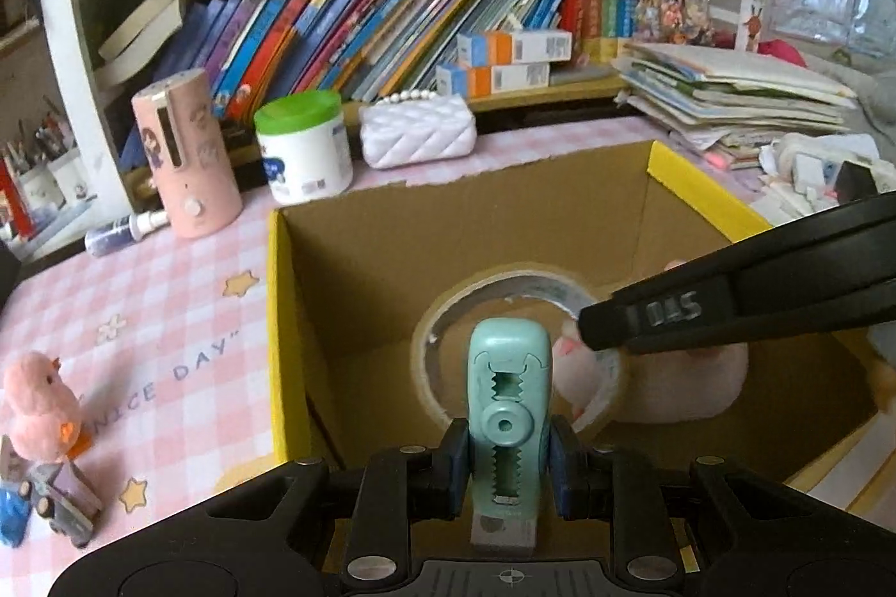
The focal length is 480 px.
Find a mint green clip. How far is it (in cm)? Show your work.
Pixel: (510, 352)
Edge pixels: (469, 432), (548, 434)
Apparent span = √((548 − 469)² + (434 − 432)²) = 79 px
Actual span ≈ 2.1 cm
Depth = focal length × actual span ÷ apparent span = 480 × 2.1 ÷ 79 = 12.8 cm
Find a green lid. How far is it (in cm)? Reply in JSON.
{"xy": [307, 109], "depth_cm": 40.6}
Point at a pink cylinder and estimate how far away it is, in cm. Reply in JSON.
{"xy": [193, 178], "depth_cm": 38.1}
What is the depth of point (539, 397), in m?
0.12
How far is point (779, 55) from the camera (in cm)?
67.8
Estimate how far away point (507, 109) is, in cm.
61.8
